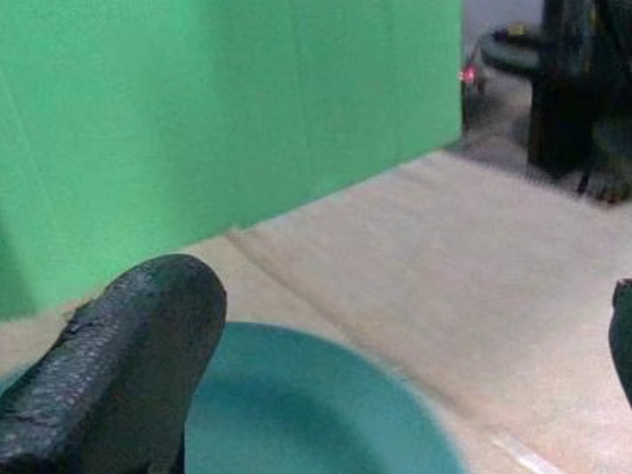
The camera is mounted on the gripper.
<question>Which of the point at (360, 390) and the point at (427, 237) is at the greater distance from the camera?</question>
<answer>I think the point at (427, 237).</answer>
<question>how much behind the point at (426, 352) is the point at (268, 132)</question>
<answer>Around 12.4 cm, I think.</answer>
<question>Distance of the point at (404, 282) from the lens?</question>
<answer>Somewhere near 39.3 cm.</answer>
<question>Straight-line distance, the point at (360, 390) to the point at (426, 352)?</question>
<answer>~7.4 cm</answer>
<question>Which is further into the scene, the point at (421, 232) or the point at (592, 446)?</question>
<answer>That's the point at (421, 232).</answer>
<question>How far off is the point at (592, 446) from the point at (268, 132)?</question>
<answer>Around 29.5 cm.</answer>
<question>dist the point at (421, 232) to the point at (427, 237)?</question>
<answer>0.9 cm or so.</answer>
